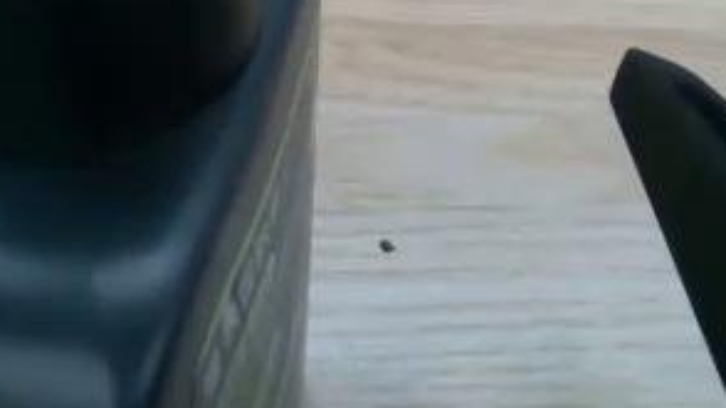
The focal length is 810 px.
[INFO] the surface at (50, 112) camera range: 2.2 inches
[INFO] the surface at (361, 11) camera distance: 8.7 inches
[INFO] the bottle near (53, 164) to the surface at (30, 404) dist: 0.7 inches
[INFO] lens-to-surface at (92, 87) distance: 2.2 inches
